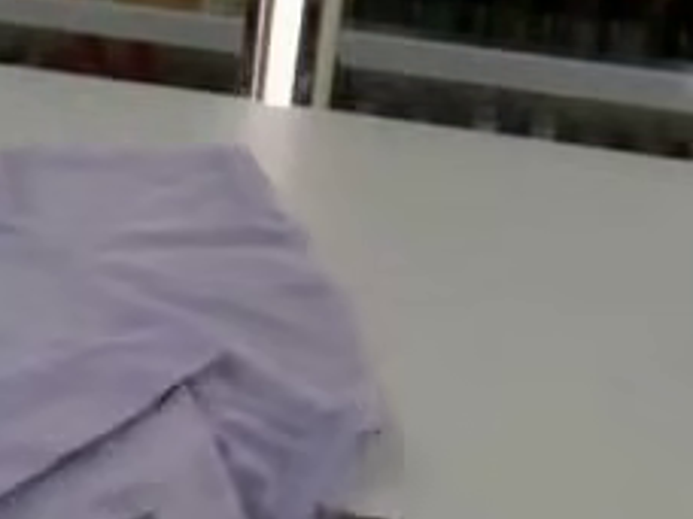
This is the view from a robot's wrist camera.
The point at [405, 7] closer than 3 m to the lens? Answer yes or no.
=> Yes
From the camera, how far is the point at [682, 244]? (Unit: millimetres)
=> 569 mm
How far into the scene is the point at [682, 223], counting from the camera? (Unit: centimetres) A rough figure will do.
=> 59 cm
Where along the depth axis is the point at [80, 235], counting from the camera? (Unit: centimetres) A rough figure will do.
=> 48 cm
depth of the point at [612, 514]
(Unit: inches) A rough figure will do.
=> 14 in
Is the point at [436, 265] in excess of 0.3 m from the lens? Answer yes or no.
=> Yes
